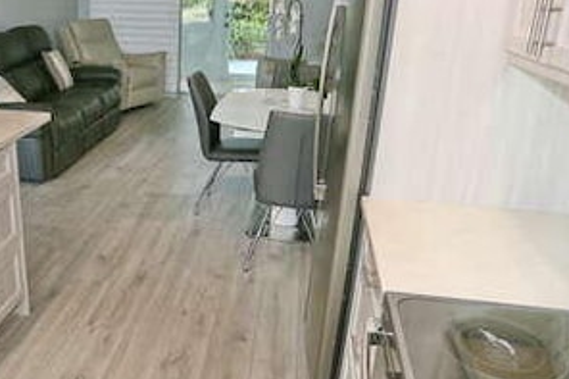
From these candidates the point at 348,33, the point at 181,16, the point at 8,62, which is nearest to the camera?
the point at 348,33

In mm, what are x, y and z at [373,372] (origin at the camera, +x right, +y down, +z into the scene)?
(188, 405, 1380)

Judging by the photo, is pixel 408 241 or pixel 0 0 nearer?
pixel 408 241

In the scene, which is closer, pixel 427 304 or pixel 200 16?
pixel 427 304

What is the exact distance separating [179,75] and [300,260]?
5119 millimetres

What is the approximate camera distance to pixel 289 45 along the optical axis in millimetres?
7790

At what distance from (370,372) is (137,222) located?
2699 mm

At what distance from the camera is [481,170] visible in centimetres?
193

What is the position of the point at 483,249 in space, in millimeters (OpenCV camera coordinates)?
(499, 158, 1699)

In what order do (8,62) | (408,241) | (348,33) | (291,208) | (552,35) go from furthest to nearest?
(8,62)
(291,208)
(348,33)
(408,241)
(552,35)

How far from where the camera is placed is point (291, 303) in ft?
10.1

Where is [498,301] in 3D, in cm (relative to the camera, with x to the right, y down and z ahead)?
(46, 25, 145)

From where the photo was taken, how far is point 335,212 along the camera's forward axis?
2.09 m

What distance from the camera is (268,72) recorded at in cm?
602

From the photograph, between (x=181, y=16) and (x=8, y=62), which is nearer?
(x=8, y=62)

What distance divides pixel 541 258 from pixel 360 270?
494 mm

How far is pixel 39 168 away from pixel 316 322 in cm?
286

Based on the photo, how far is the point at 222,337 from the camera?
2.72 metres

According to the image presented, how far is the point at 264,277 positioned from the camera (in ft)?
10.9

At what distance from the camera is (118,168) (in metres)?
4.91

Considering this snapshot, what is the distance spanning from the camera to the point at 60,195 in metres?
4.18

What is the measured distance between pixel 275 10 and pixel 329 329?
244 inches

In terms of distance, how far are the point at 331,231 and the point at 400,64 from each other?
615 mm
